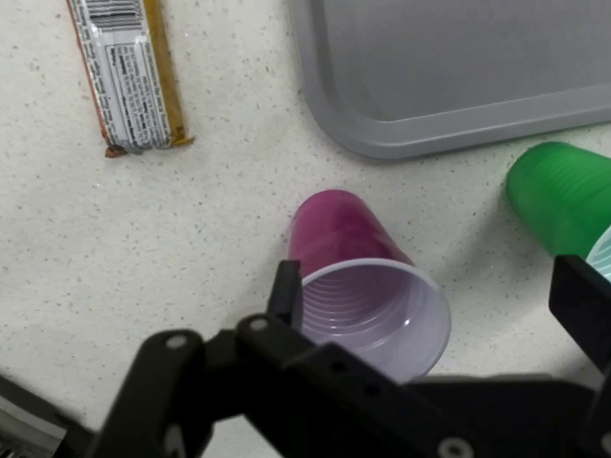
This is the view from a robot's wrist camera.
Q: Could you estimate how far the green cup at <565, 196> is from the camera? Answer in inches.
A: 10.2 inches.
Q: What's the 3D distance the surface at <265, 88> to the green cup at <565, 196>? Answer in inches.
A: About 7.4 inches apart.
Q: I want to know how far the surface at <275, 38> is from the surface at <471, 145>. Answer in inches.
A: Roughly 5.8 inches in a straight line.
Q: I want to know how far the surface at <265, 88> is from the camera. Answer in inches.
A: 11.2 inches.
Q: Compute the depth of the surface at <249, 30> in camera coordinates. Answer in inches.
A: It's about 10.5 inches away.
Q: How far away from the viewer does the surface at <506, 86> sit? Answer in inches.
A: About 11.4 inches.
